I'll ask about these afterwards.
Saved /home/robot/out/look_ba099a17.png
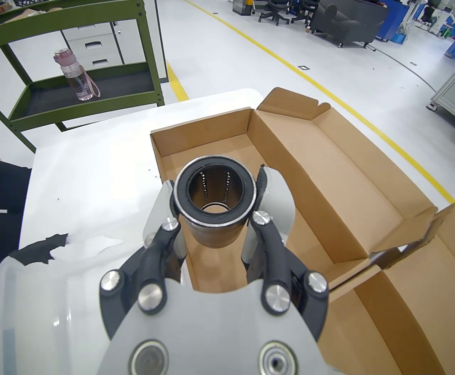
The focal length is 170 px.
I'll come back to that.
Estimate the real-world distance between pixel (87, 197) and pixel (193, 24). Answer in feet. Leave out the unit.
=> 12
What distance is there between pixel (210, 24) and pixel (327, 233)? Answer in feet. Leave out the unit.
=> 12
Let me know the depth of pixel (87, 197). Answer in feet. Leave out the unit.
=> 1
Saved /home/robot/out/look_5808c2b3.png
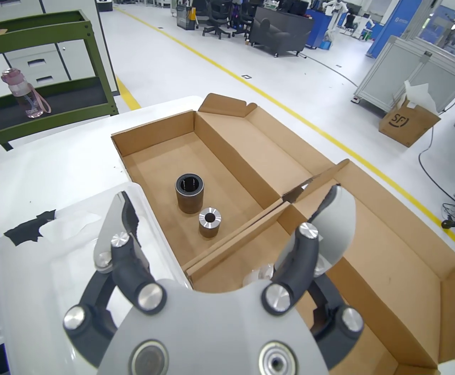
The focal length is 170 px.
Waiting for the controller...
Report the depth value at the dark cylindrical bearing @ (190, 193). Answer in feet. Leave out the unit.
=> 1
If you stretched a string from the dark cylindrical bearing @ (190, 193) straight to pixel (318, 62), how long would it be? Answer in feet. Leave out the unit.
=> 12
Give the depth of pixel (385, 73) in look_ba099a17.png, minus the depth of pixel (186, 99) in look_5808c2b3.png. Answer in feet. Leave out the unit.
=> 4
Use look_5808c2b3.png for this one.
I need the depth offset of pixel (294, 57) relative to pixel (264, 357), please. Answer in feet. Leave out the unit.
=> 9
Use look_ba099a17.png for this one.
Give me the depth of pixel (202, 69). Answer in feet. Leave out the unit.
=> 6
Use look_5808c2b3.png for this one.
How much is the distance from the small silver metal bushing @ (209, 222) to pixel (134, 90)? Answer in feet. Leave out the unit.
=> 6
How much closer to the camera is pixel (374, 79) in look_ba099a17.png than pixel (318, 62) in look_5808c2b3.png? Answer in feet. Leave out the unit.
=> 3
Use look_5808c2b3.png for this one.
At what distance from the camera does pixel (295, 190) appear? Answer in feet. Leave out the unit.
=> 1
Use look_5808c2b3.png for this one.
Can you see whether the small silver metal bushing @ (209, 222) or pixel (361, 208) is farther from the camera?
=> pixel (361, 208)
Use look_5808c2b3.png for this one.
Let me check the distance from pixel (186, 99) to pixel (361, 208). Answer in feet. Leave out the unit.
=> 2
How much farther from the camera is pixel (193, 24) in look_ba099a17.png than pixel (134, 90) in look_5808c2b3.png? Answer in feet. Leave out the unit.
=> 3
